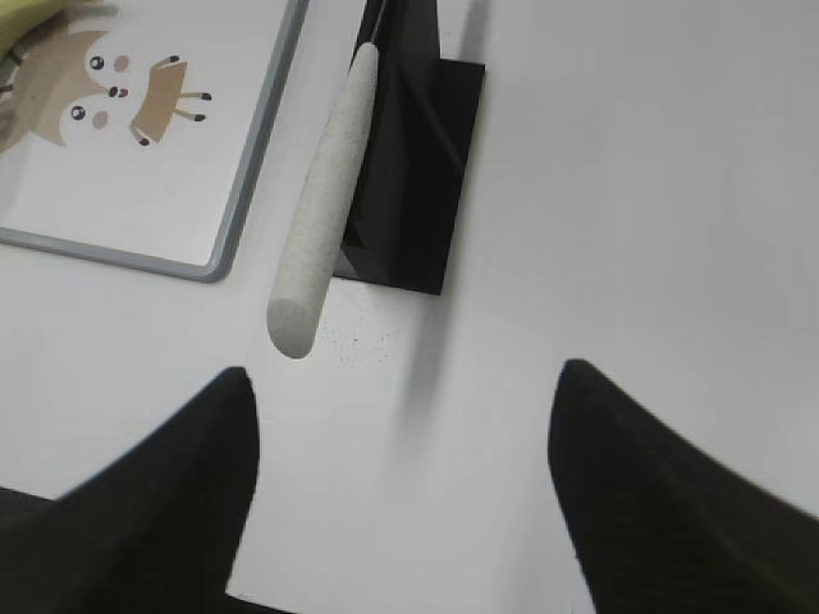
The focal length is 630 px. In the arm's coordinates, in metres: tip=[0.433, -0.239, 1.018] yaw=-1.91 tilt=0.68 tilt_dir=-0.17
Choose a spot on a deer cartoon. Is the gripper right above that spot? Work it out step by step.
Deer cartoon: at (53, 90)
Spot straight below the gripper: (458, 430)
Error right in the image ≈ -0.267 m
Error up in the image ≈ 0.229 m
Image right, in the arm's axes = (cos(yaw), sin(yaw)) = (cos(-1.91), sin(-1.91)) = (-0.333, -0.943)
Image up, in the arm's axes = (-sin(yaw), cos(yaw)) = (0.943, -0.333)
Move = error right · image right + error up · image up = -0.267 · (-0.333, -0.943) + 0.229 · (0.943, -0.333) = (0.305, 0.176) m
New position = tip + move = (0.433, -0.239) + (0.305, 0.176) = (0.738, -0.063) m
Length of the move = √(0.305² + 0.176²) = 0.352 m
Lined up (within 0.02 m)? 0.352 ≥ 0.02, so no
